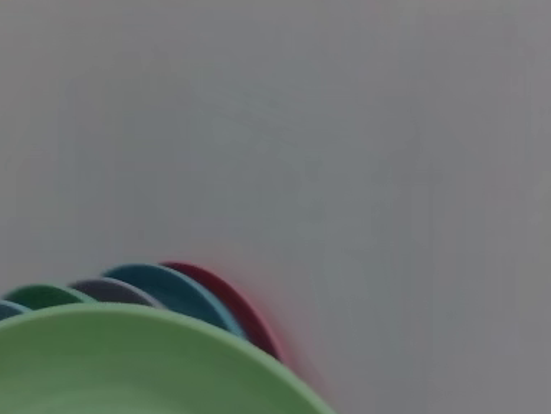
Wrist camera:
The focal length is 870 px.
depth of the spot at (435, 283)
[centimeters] 42.5 cm or so.
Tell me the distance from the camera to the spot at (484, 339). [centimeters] About 41.6 cm.
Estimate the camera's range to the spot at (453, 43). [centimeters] Maybe 41.4 cm.
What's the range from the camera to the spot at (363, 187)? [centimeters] I'd say 43.9 cm.
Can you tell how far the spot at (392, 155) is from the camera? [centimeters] It's 43.1 cm away.
